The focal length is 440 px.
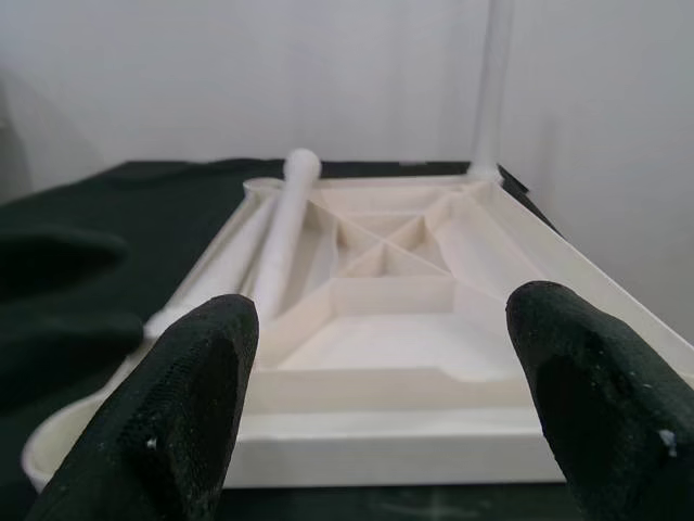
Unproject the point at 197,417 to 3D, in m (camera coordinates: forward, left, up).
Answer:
(0.069, 0.023, -0.026)

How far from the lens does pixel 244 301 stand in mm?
100

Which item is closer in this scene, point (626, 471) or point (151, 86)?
point (626, 471)

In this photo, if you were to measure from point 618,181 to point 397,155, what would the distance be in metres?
0.44

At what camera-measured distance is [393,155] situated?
2.862 ft

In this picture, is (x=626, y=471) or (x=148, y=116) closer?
(x=626, y=471)

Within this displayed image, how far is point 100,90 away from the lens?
33.49 inches

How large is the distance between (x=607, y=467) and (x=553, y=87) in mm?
876

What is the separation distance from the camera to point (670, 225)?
34.58 inches

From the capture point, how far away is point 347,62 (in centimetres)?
81.1

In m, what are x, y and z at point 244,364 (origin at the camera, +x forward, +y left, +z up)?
(0.092, 0.022, -0.023)

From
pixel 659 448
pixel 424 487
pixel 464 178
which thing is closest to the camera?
pixel 659 448

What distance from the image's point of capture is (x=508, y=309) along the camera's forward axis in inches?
4.08

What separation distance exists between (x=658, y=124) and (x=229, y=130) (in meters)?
0.82

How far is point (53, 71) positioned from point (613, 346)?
1050mm

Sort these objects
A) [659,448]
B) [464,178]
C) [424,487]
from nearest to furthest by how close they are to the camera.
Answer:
[659,448] < [424,487] < [464,178]

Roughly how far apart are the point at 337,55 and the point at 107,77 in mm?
447

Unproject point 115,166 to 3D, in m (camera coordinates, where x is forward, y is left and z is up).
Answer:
(0.884, 0.469, 0.179)

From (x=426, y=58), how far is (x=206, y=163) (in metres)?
0.47

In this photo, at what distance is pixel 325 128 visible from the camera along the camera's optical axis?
859mm

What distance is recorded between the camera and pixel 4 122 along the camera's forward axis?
2.915 feet

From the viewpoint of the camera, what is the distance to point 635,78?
2.582ft
